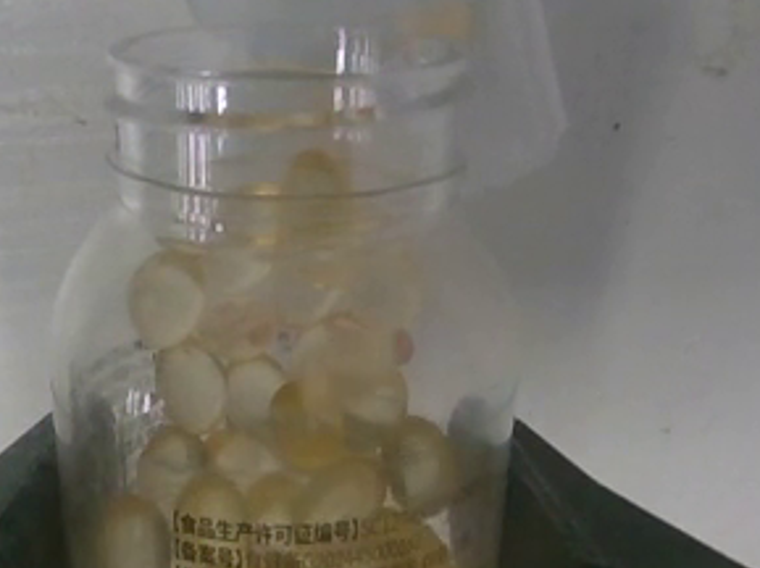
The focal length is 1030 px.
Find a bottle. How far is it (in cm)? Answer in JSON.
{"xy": [287, 345], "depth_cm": 9.9}
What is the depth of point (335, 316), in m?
0.099
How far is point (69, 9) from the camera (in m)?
0.143
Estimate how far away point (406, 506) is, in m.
0.103
